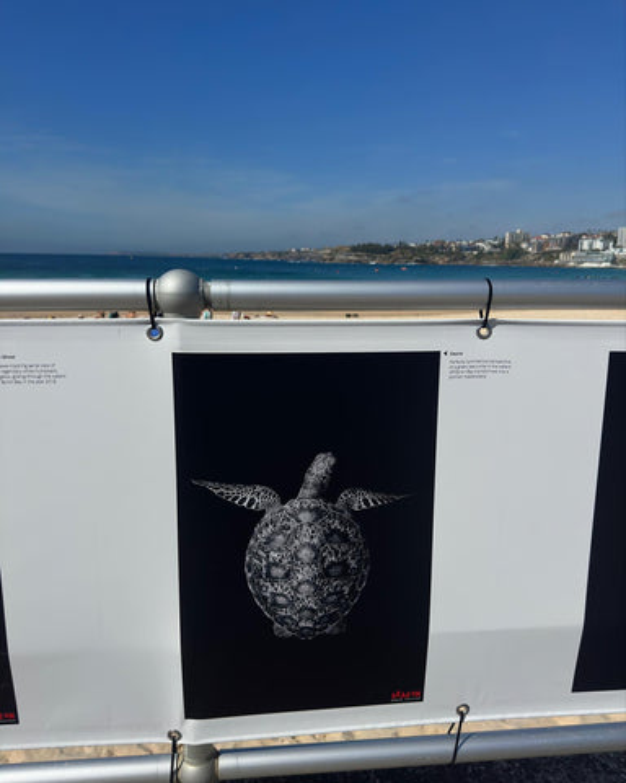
[request] Need depth of the black printed photograph near (304, 529) from the camera. Roughly is fine.
[reply] 1.3 m.
[request] Length of the straight line joining the black printed photograph near (304, 529) and the point at (473, 632)? Roughly is fine.
[reply] I'd say 0.4 m.
[request] Camera distance of the point at (473, 632)? Roughly is fine.
[reply] Approximately 1.4 m.
[request] Tell me the distance between the camera and the point at (512, 506). Roughly is fine.
[reply] 1.3 m from the camera.
[request] distance from the point at (612, 493) to the point at (512, 506)? Roughly is fine.
[reply] Around 0.2 m, point to point.
[request] Check: the point at (56, 606) nearer than 0.7 m to camera?
[reply] No.
[request] distance from camera to the point at (612, 493)? Roughly is fine.
[reply] 1.4 m from the camera.
